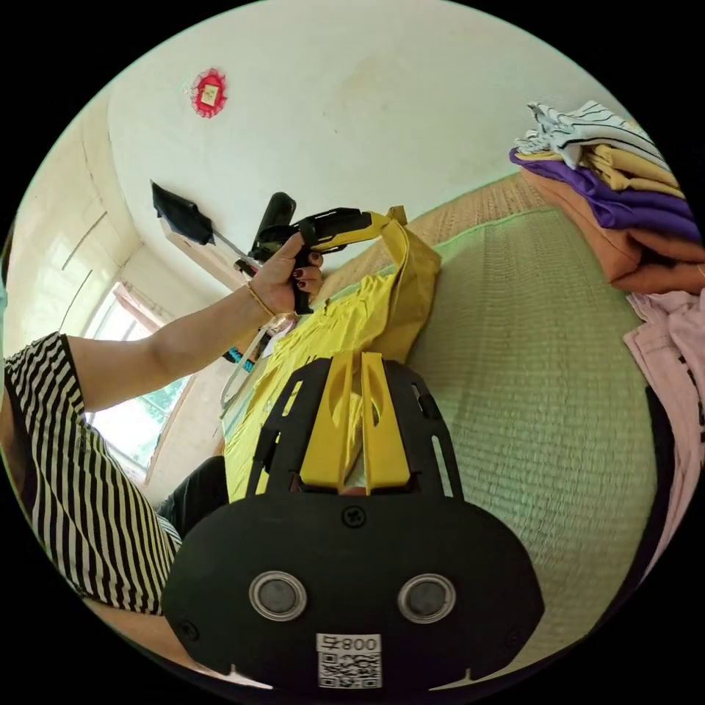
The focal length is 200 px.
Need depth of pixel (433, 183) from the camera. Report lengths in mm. It's 577 mm away.
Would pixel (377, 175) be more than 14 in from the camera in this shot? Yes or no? Yes
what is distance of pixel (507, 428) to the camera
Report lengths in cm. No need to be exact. 15 cm from the camera.
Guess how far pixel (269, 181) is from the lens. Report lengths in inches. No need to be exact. I'd estimate 32 in.
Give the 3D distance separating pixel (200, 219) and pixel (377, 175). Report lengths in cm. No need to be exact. Looks like 148 cm.
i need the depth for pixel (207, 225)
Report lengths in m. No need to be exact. Estimated at 1.21 m.
